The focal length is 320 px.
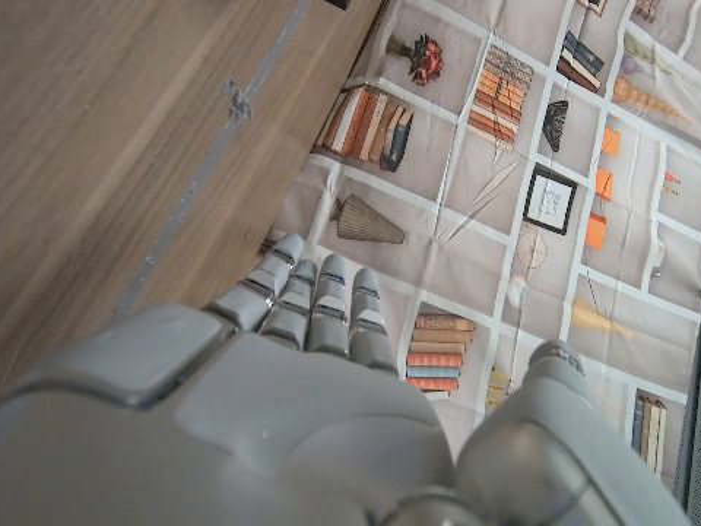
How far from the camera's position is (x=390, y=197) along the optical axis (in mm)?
575

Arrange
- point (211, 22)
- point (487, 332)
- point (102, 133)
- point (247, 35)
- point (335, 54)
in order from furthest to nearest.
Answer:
point (487, 332)
point (335, 54)
point (247, 35)
point (211, 22)
point (102, 133)

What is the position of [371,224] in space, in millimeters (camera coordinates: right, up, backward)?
(39, 62, -566)

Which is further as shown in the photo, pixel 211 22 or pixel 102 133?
pixel 211 22

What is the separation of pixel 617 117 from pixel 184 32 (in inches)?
31.84

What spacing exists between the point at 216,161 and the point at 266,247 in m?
0.249

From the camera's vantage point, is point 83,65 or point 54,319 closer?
point 83,65

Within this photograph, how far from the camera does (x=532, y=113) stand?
62.8 centimetres

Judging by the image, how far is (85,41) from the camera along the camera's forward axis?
159 millimetres

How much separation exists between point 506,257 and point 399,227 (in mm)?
206

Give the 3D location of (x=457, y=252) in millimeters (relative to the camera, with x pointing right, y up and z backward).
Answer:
(194, 18, -570)

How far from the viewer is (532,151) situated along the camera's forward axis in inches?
24.25

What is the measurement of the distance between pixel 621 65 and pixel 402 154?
541 millimetres

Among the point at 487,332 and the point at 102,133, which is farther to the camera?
the point at 487,332

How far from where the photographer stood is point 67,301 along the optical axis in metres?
0.213

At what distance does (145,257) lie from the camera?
10.54 inches

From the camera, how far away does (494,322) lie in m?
0.556

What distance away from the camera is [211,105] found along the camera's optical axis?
26.8 cm

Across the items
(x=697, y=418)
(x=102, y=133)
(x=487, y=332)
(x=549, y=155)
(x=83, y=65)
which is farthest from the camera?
(x=697, y=418)

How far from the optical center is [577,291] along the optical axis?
58.2 cm

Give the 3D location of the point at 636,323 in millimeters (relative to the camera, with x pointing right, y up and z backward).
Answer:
(555, -109, -586)

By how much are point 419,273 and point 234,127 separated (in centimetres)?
36.0

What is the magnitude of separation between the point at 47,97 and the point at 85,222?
0.225 feet
